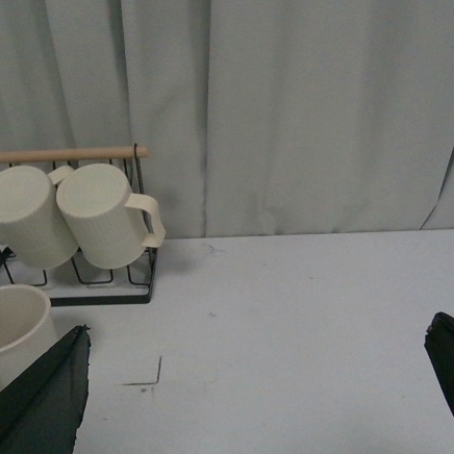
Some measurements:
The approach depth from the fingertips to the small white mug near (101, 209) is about 0.287 m.
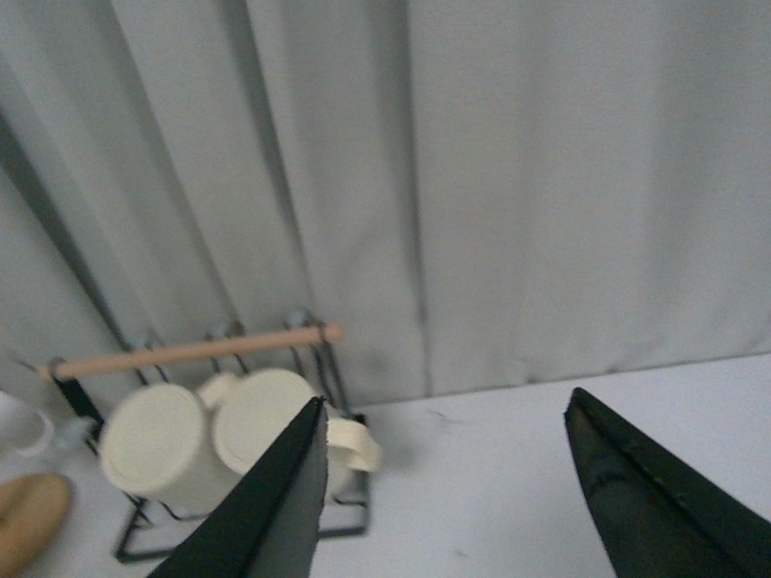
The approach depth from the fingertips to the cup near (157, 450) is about 0.145 m.
